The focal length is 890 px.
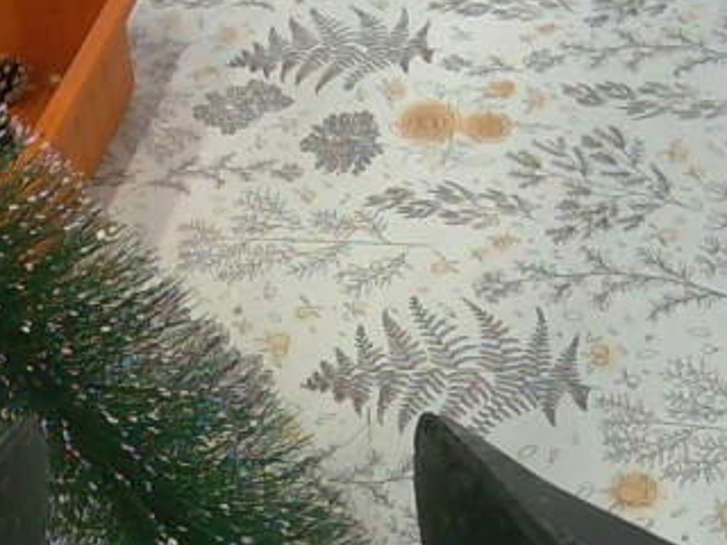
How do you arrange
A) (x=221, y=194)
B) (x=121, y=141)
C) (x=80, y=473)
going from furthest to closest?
(x=121, y=141) → (x=221, y=194) → (x=80, y=473)

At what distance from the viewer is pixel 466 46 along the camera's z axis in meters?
0.68

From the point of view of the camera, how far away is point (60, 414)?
233mm

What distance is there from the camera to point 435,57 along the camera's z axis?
0.68m

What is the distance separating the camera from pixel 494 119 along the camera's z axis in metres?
0.63

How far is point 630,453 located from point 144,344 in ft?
1.02

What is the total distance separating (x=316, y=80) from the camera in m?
0.68

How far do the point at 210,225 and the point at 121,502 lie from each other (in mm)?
361

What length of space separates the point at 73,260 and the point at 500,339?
1.103 ft

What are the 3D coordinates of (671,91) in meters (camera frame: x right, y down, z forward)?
(0.202, -0.119, 0.635)

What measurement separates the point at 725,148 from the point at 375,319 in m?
0.25

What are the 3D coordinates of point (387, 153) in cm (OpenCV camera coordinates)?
(1.4, -8.1, 62.5)

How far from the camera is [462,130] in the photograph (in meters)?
0.63

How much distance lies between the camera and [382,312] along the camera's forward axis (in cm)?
54.4

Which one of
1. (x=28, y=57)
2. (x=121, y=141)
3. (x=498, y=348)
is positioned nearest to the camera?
(x=498, y=348)

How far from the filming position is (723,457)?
0.47 metres

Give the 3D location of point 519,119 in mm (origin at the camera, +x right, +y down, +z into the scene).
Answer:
(103, -103, 632)

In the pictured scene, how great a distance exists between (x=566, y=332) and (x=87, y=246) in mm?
351

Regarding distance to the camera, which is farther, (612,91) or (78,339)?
(612,91)

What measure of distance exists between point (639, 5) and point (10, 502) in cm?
66.5

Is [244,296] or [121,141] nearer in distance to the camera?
[244,296]

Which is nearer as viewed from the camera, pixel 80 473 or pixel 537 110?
pixel 80 473

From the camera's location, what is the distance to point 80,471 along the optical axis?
24.4 cm
